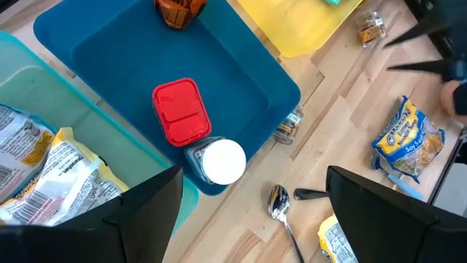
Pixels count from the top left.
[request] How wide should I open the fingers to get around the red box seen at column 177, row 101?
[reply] 1.9in.
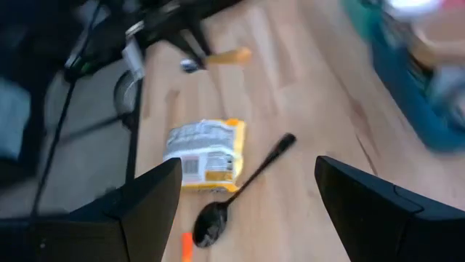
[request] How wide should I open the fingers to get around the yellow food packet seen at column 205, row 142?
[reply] 4.7in.
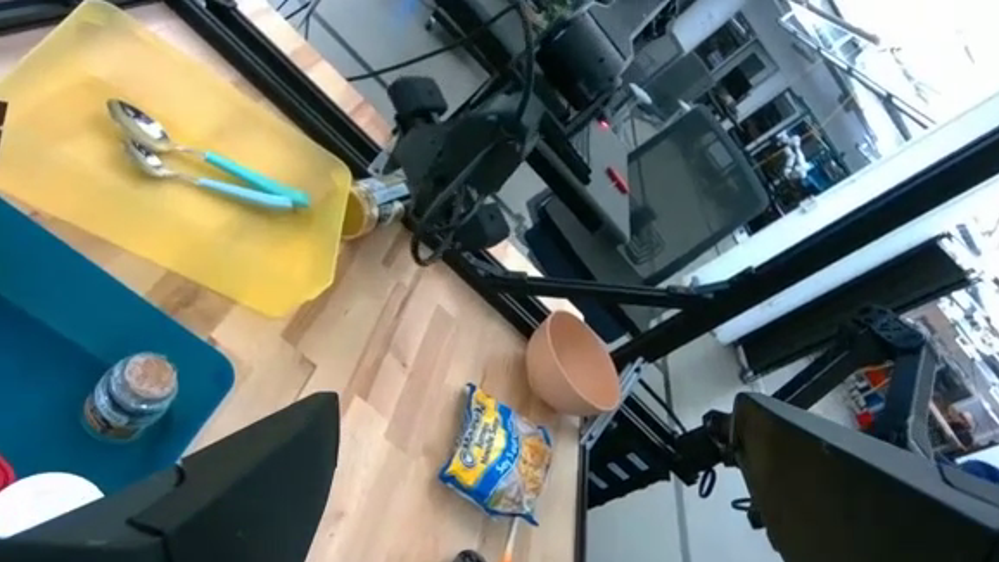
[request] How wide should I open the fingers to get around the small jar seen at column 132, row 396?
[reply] 1.6in.
